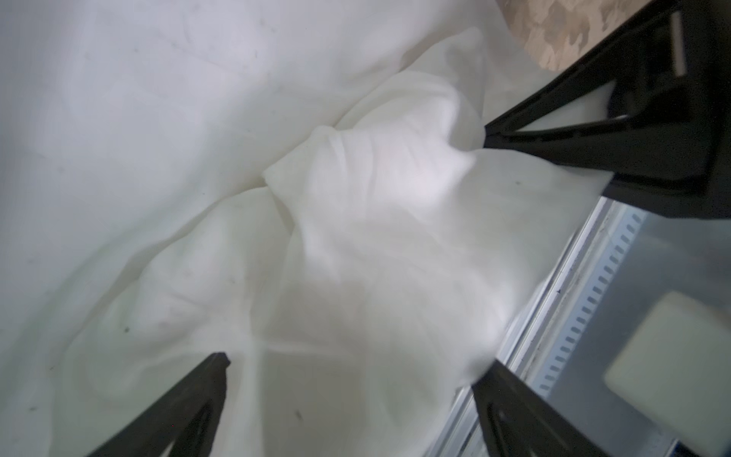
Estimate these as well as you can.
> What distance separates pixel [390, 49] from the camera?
5.4 inches
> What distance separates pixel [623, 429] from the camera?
15.1 inches
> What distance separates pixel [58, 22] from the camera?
3.7 inches
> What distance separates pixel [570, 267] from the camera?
9.8 inches
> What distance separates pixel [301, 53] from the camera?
4.8 inches
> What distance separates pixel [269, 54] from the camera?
4.7 inches
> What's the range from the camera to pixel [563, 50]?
7.4 inches
